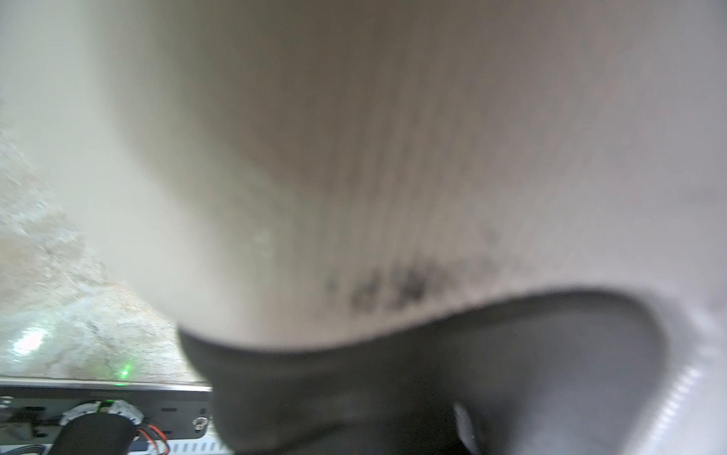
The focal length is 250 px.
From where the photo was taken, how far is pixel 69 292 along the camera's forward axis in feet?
0.71

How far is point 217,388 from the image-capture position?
0.265ft

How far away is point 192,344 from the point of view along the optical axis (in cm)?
8.8

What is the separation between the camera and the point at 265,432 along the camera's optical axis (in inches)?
2.76

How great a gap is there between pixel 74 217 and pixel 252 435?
22.8 centimetres

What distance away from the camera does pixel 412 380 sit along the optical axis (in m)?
0.07

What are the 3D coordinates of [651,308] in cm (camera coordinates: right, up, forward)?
(8.4, -1.9, 7.2)

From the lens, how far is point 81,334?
0.775ft

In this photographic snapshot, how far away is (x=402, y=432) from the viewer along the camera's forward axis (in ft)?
0.21

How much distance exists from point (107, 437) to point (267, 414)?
303 mm

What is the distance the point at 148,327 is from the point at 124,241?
94 millimetres

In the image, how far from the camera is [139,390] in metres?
0.27

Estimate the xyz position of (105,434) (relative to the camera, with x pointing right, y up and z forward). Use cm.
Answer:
(-23.9, -17.9, 24.2)

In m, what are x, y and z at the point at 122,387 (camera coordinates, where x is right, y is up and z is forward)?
(-0.243, -0.149, 0.264)

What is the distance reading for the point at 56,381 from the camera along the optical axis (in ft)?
0.81
